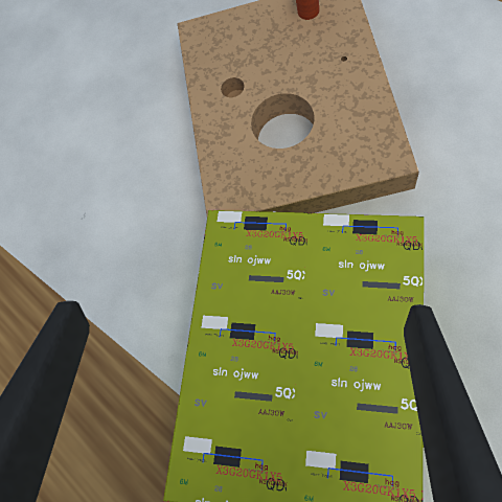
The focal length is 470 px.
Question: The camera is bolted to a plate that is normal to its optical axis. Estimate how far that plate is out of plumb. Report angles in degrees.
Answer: 68

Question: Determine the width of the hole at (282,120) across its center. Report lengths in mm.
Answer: 42

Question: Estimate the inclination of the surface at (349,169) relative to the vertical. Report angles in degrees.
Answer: 90

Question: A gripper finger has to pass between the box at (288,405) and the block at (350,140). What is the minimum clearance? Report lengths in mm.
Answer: 5

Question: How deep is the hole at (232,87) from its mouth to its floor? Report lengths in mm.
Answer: 13

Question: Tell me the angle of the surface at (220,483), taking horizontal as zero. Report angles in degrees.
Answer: 0

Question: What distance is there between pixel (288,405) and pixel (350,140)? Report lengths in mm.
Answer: 166

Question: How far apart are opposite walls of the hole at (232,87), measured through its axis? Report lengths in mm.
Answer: 16

